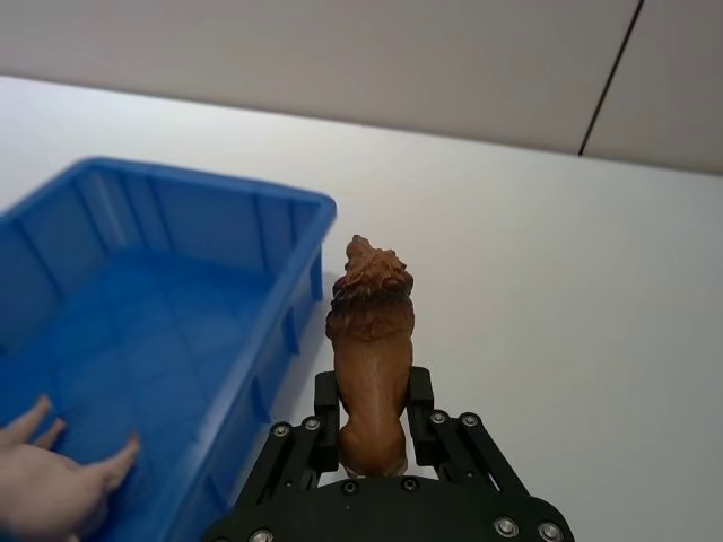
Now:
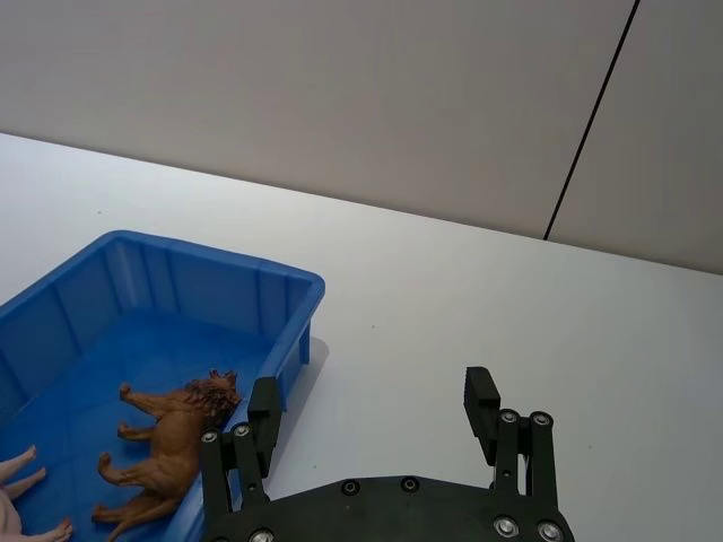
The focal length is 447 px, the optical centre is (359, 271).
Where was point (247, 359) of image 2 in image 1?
[252, 298]
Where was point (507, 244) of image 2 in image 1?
[538, 162]
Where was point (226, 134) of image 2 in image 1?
[215, 56]
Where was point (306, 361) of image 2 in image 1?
[319, 298]
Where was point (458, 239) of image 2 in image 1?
[482, 160]
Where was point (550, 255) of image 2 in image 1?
[587, 173]
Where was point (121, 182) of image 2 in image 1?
[104, 117]
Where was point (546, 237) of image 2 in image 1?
[581, 152]
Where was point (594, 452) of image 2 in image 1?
[653, 384]
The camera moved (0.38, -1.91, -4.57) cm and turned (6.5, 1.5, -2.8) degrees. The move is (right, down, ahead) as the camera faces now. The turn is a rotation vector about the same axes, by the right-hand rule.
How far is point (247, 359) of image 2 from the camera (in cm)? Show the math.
Match in image 1: (252, 298)
Lens distortion: small
Corrected for the turn = (252, 298) rotated by (-6.5, -1.5, 2.8) degrees = (236, 344)
Shift in y = 344 - 359 = -15 px
Pixels from centre = 344 - 271 = 73 px
Depth = (focal length · move down - pixels from centre · move ahead) / shift = (447 · (-1.91) - 73 · (-4.57)) / (-15) = (-853.77 - (-333.61)) / (-15) = -520.16 / (-15) = 34.7 cm
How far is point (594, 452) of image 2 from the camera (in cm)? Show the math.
Match in image 1: (653, 384)
Lens distortion: small
Corrected for the turn = (653, 384) rotated by (-6.5, -1.5, 2.8) degrees = (640, 452)
Shift in x = 640 - 594 = 46 px
Pixels from centre = 640 - 359 = 281 px
Depth = (focal length · move right - pixels from centre · move ahead) / shift = (447 · 0.38 - 281 · (-4.57)) / 46 = (169.86 - (-1284.17)) / 46 = 1454.03 / 46 = 31.6 cm
